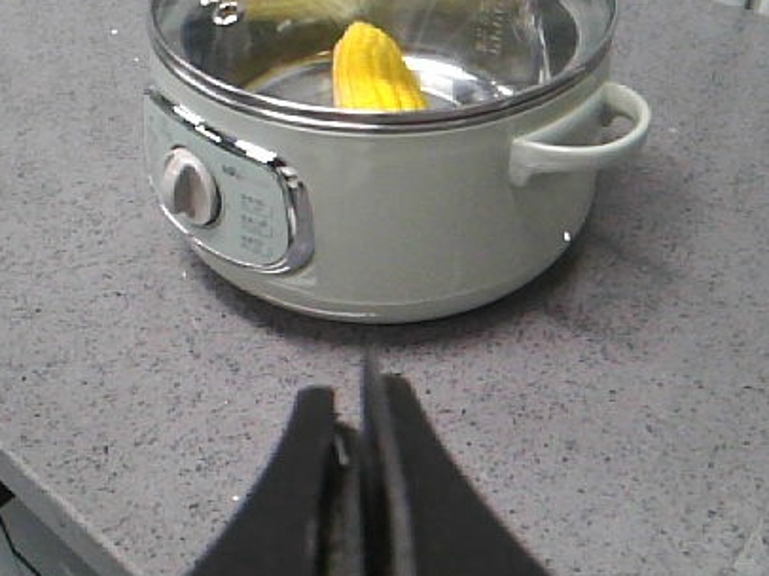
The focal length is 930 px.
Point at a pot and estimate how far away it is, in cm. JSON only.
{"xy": [341, 213], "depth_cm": 41.4}
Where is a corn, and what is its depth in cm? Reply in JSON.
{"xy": [372, 78], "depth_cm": 50.4}
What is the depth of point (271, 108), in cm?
40.1
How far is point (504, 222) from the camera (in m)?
0.432
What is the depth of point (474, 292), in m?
0.453
